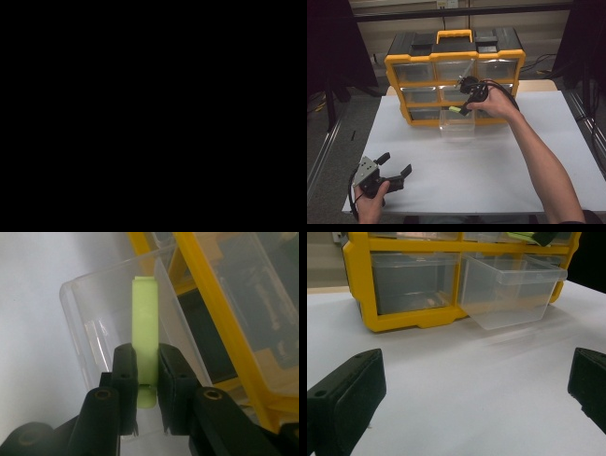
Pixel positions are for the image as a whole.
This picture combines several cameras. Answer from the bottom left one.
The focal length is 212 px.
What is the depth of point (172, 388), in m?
0.073
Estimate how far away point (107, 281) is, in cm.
16.7
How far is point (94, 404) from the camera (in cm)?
6.4
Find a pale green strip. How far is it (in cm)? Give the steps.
Location: (145, 336)
Opposite edges: (145, 277), (145, 408)
Apparent size = 408 - 277 = 131 px
True size ≈ 5.6 cm
Depth = focal length · true size / apparent size = 212 · 5.6 / 131 = 9.1 cm
